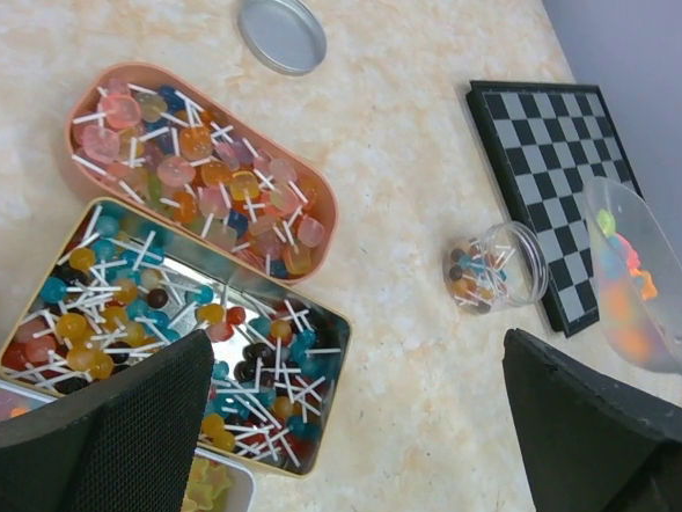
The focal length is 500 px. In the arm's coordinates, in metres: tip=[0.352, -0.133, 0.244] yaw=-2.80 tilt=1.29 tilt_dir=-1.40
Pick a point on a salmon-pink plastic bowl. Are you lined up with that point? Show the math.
Salmon-pink plastic bowl: at (143, 74)
Going straight down, the gripper lands at: (174, 414)
Offset right in the picture ≈ -0.062 m
Offset up in the picture ≈ 0.214 m
Picture right, in the arm's axes = (cos(yaw), sin(yaw)) = (cos(-2.80), sin(-2.80)) = (-0.942, -0.335)
Picture up, in the arm's axes = (-sin(yaw), cos(yaw)) = (0.335, -0.942)
Move = offset right * picture right + offset up * picture up = -0.062 * (-0.942, -0.335) + 0.214 * (0.335, -0.942) = (0.130, -0.181) m
Goal = tip + move = (0.352, -0.133) + (0.130, -0.181) = (0.482, -0.314) m
Distance to move = sqrt(0.130^2 + (-0.181)^2) = 0.223 m
Lined up (within 0.02 m)? 0.223 >= 0.02, so no
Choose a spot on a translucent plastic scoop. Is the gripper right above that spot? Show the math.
Translucent plastic scoop: at (665, 335)
Going straight down, the gripper lands at: (174, 414)
Offset right in the picture ≈ 0.194 m
Offset up in the picture ≈ 0.031 m
Picture right, in the arm's axes = (cos(yaw), sin(yaw)) = (cos(-2.80), sin(-2.80)) = (-0.942, -0.335)
Picture up, in the arm's axes = (-sin(yaw), cos(yaw)) = (0.335, -0.942)
Move = offset right * picture right + offset up * picture up = 0.194 * (-0.942, -0.335) + 0.031 * (0.335, -0.942) = (-0.172, -0.094) m
Goal = tip + move = (0.352, -0.133) + (-0.172, -0.094) = (0.180, -0.227) m
Distance to move = sqrt((-0.172)^2 + (-0.094)^2) = 0.196 m
Lined up (within 0.02 m)? 0.196 >= 0.02, so no
